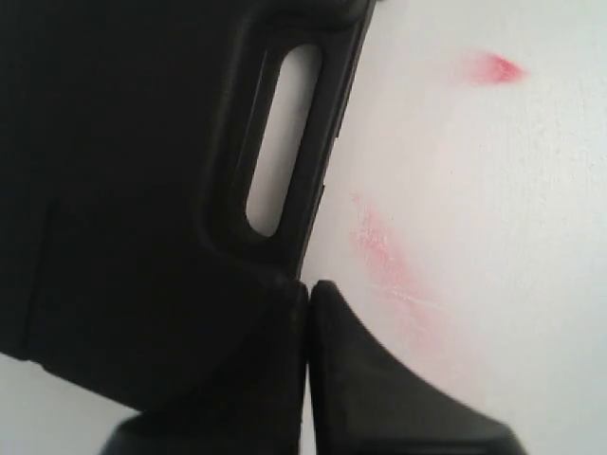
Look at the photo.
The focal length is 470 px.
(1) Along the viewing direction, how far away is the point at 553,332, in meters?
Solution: 0.235 metres
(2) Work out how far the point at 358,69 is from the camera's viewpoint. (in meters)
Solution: 0.246 metres
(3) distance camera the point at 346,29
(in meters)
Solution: 0.204 metres
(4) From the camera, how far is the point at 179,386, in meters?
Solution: 0.220 metres
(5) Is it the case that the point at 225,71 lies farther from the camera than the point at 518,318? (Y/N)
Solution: N
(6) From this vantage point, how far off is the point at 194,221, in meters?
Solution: 0.212 metres
